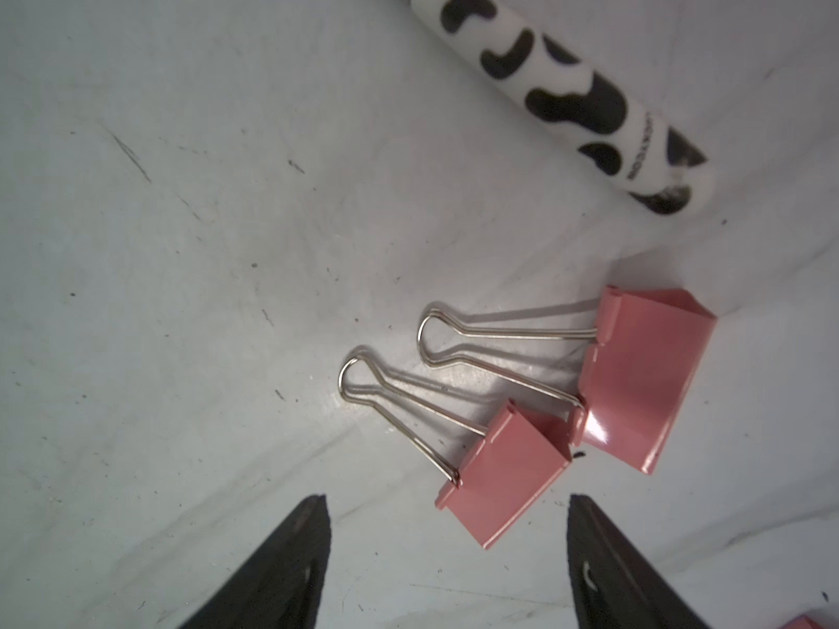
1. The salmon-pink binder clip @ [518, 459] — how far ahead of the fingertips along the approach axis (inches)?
0.8 inches
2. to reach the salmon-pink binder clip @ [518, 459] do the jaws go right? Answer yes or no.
yes
